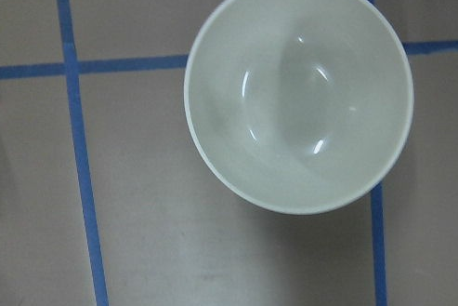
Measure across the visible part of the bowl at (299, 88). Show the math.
Actual size: about 15.0 cm
Opposite edges: (184, 94), (412, 94)
Size in the image = 412 - 184 = 228 px
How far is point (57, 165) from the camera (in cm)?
35.1
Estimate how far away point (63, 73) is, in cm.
34.0
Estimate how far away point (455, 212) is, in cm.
37.1
